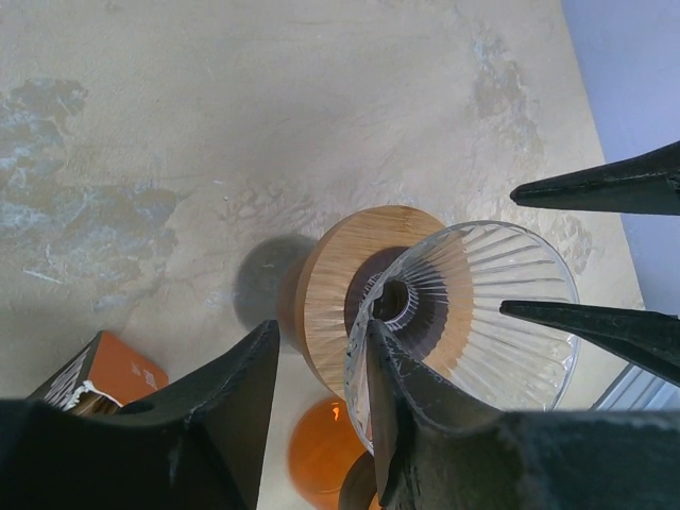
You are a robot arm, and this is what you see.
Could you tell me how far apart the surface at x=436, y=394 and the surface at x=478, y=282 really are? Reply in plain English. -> Roughly 132 millimeters.
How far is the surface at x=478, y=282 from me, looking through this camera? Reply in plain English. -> About 204 millimeters from the camera.
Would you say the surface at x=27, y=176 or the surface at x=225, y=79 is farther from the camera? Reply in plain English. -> The surface at x=225, y=79, I'd say.
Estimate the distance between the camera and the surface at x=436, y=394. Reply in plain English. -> Around 81 millimeters.
